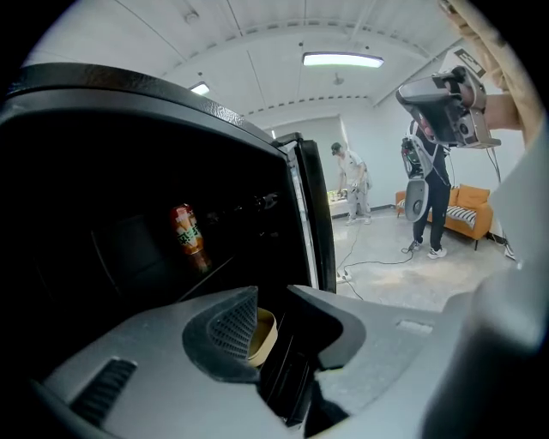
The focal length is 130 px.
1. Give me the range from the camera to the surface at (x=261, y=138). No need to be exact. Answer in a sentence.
The surface at (x=261, y=138) is at a depth of 14 cm.
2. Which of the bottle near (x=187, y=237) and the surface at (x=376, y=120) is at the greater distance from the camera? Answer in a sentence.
For the bottle near (x=187, y=237) versus the surface at (x=376, y=120), the deeper object is the surface at (x=376, y=120).
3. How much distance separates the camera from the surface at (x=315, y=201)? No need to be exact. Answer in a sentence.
The distance from the camera to the surface at (x=315, y=201) is 25 cm.
